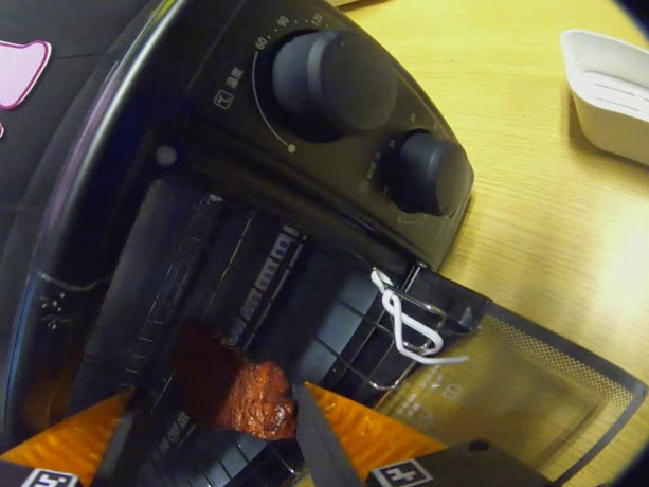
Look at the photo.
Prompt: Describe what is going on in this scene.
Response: A gripper with orange fingers is reaching into a black countertop oven with its glass door open, around a reddish-brown item that looks like food. The oven has two dark dials and sits on a light wooden surface. A white plastic container is nearby, and a bent white piece hangs near the door hinge.

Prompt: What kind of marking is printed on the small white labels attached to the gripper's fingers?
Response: Black-and-white square marker patterns

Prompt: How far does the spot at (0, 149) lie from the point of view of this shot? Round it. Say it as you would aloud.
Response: thirty-five centimetres

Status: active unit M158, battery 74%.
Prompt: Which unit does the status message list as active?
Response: The active unit is M158.

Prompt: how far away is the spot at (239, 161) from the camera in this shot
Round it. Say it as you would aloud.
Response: eight centimetres

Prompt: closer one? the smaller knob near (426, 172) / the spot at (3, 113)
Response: the smaller knob near (426, 172)

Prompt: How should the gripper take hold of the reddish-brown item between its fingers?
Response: Grip it gently but firmly from both sides, so it is neither crushed nor dropped, and keep it clear of the surrounding metal.

